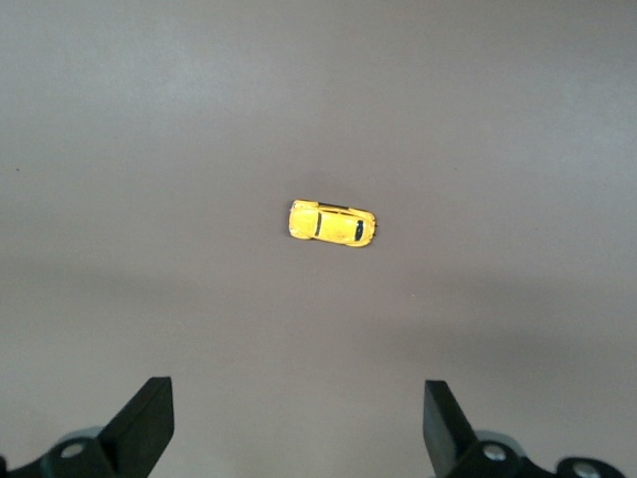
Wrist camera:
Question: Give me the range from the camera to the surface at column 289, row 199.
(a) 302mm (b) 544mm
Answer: (b)

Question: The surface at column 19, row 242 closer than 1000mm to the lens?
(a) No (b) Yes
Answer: (b)

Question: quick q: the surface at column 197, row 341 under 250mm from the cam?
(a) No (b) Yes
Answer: (a)

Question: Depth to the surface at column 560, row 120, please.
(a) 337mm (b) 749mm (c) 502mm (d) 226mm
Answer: (c)

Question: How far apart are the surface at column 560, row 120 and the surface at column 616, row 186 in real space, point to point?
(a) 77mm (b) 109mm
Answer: (b)

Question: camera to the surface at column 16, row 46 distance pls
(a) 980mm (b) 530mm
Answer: (b)

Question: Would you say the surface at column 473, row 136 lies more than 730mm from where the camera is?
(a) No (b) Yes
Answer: (a)

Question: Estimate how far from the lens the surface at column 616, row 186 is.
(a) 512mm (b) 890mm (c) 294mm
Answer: (a)

